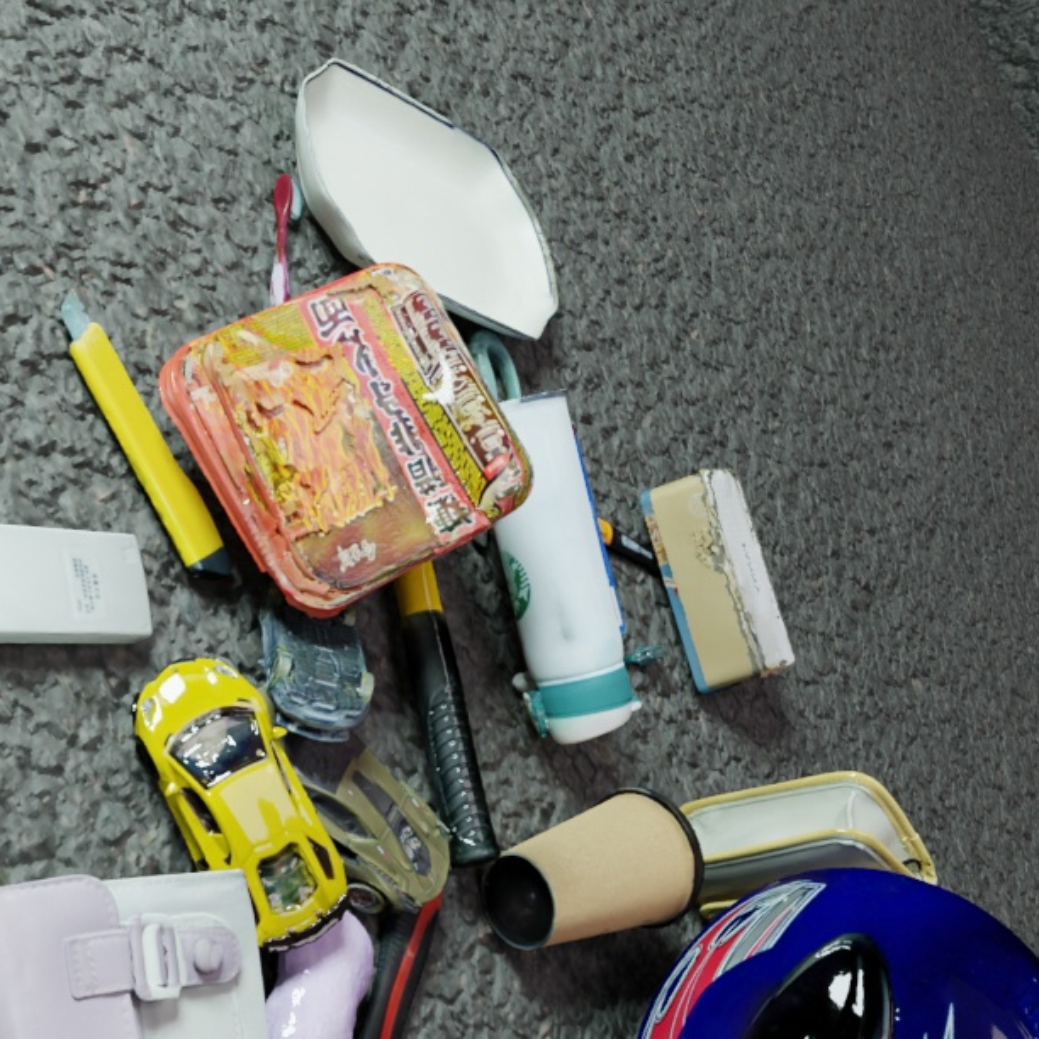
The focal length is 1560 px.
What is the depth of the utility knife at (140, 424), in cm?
83.0
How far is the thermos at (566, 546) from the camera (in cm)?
101.2
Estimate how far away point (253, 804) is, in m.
0.759
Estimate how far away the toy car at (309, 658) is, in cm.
84.2
